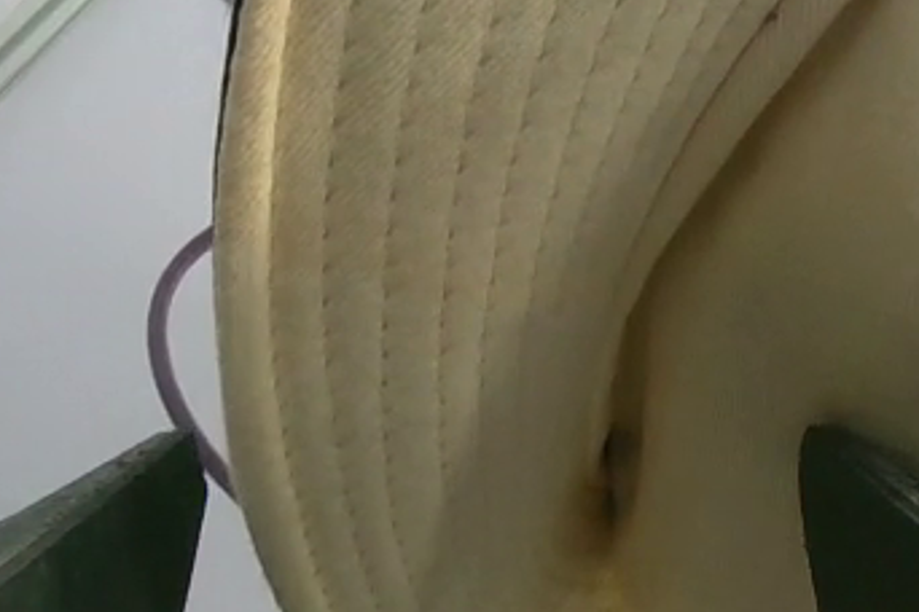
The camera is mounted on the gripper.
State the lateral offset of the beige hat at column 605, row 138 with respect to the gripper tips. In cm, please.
Right 1.4 cm.

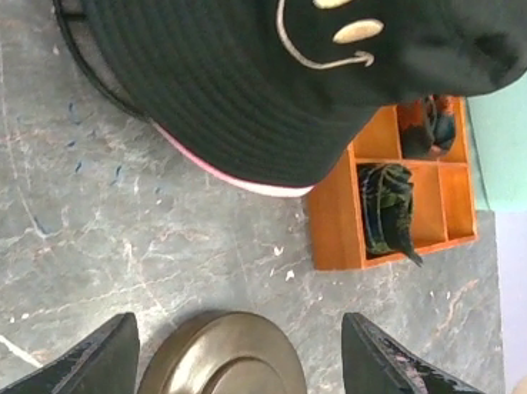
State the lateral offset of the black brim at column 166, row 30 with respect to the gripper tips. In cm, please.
Left 3.1 cm.

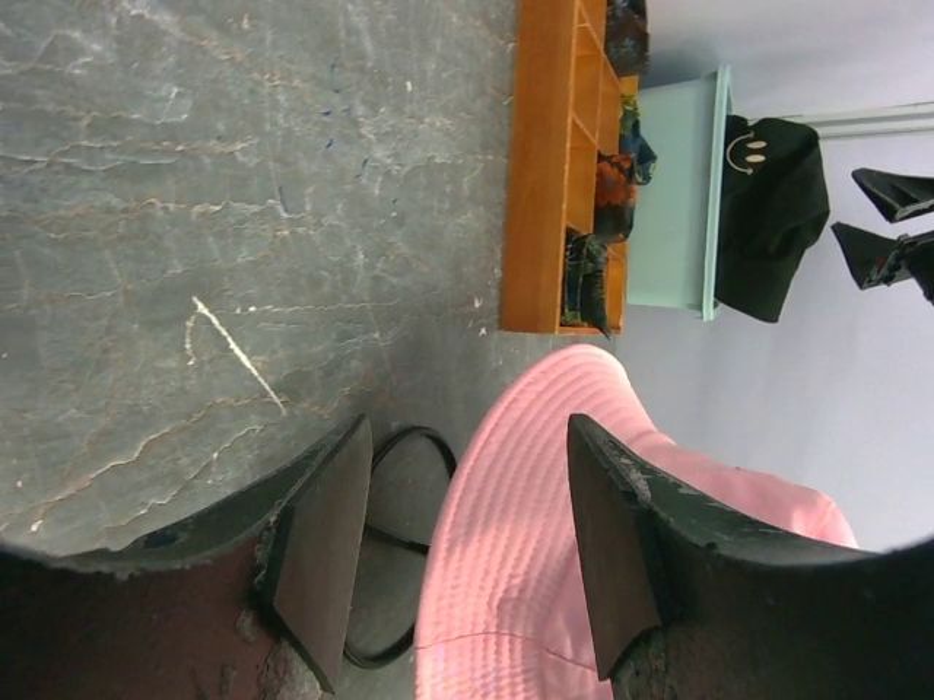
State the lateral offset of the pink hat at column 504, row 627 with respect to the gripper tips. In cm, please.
Right 1.4 cm.

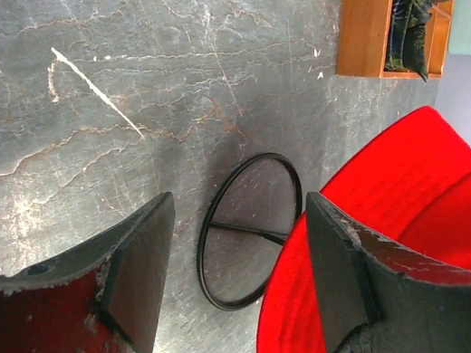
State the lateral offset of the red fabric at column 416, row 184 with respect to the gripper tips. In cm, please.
Right 10.0 cm.

